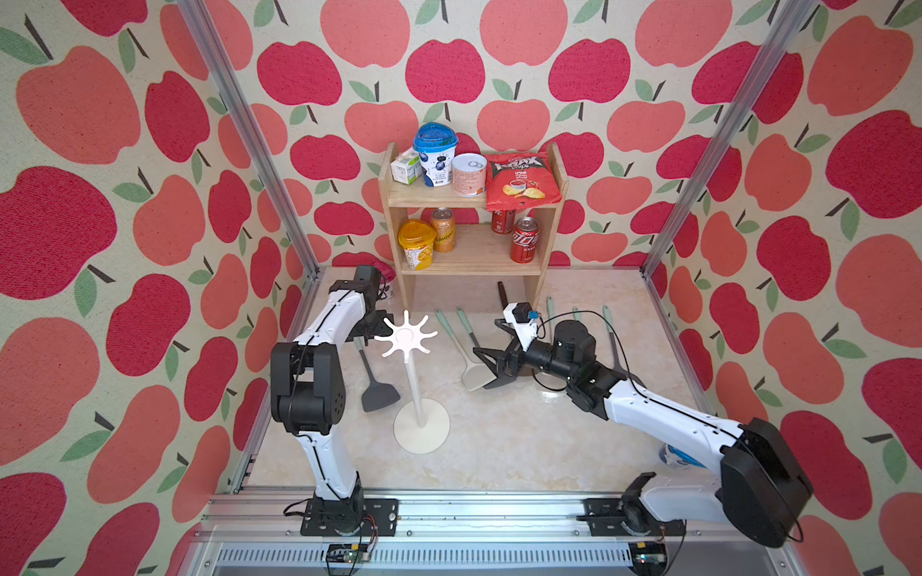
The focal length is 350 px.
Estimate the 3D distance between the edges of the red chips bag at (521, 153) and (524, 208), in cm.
15.7
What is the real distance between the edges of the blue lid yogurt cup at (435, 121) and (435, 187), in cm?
13.4
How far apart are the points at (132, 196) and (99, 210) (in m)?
0.061
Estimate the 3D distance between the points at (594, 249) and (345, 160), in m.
0.850
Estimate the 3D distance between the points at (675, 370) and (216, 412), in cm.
116.9
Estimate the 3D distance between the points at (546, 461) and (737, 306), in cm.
59.9
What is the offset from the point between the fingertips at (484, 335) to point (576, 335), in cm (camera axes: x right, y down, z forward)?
14.9, -1.6, -15.3
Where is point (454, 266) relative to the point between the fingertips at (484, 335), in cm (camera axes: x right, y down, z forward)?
-6.9, -17.0, 18.5
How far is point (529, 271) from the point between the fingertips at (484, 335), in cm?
26.5
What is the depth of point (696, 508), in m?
0.537
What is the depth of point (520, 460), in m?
0.836
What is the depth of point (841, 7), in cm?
62.6
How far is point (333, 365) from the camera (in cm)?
51.9
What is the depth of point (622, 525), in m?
0.741
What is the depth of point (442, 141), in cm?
75.0
